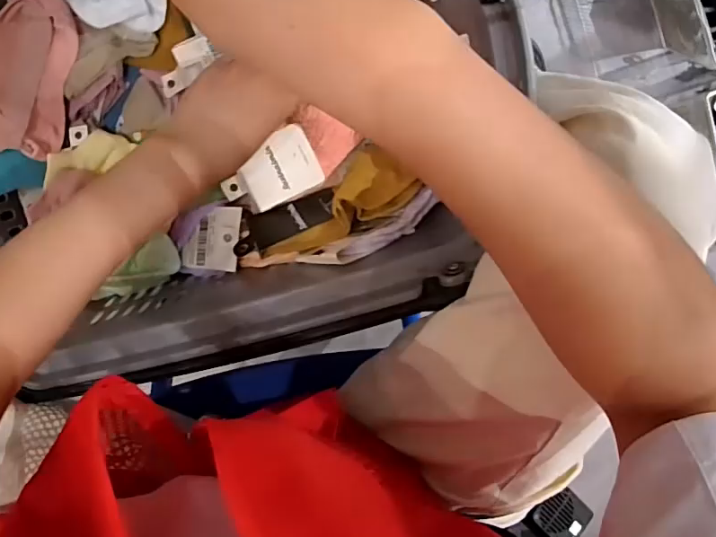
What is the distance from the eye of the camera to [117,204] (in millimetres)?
301

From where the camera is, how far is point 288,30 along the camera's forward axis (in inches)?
6.40

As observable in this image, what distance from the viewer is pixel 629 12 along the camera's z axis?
65.7 centimetres

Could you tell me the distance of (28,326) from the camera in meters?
0.260

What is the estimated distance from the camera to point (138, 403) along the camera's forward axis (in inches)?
10.40

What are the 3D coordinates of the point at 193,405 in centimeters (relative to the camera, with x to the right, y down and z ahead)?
(-15.8, 13.7, 51.4)

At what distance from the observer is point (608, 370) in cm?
20.1

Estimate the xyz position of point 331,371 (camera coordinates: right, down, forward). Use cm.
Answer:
(-2.5, 10.0, 52.9)

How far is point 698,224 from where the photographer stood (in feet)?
0.769

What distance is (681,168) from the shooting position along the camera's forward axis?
23.3 centimetres

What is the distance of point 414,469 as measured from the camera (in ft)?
1.151

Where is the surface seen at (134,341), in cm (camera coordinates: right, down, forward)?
(-16.3, 5.7, 38.3)
